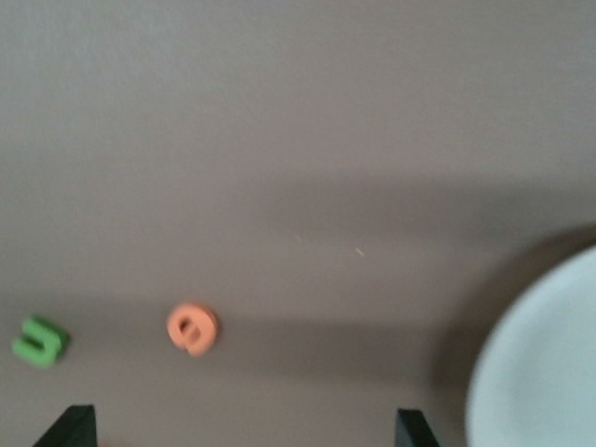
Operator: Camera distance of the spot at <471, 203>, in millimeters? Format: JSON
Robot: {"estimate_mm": 266}
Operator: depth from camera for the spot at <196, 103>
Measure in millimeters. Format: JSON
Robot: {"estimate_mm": 260}
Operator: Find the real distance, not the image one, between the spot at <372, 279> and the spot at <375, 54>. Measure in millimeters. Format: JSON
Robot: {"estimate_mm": 116}
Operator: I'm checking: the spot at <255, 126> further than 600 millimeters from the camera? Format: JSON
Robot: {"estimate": false}
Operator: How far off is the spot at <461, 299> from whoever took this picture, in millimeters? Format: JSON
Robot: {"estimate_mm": 276}
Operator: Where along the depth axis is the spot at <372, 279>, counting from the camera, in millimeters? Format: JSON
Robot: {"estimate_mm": 275}
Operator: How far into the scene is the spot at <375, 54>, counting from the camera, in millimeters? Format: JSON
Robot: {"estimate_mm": 254}
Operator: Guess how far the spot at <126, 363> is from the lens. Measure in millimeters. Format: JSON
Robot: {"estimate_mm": 289}
